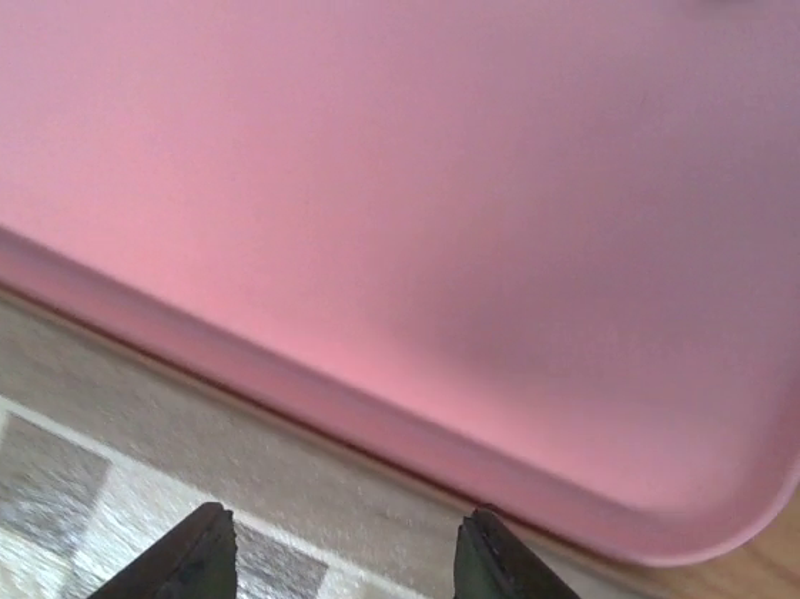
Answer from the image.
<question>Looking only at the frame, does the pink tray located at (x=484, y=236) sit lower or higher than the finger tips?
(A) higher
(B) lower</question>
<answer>(A)</answer>
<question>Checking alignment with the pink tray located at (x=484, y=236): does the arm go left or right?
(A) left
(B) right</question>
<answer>(B)</answer>
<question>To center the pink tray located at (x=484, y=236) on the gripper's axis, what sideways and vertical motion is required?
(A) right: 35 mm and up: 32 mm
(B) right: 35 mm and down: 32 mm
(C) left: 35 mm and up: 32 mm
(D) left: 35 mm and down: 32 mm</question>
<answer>(A)</answer>
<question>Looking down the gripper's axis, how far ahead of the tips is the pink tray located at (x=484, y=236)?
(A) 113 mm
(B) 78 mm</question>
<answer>(B)</answer>
